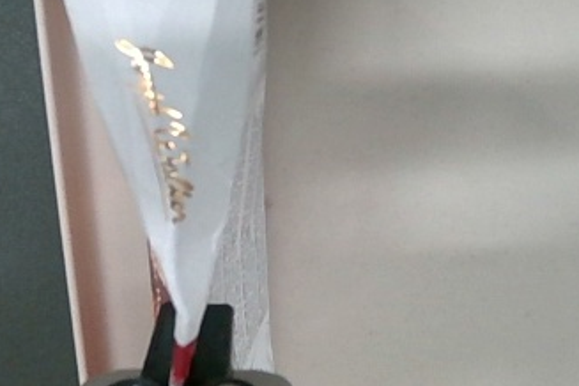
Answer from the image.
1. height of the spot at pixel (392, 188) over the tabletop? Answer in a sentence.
The spot at pixel (392, 188) is 0.000 metres above the tabletop.
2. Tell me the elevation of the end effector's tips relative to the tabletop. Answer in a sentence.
To bring its tips level with the tabletop, the hand must descend 0.076 metres.
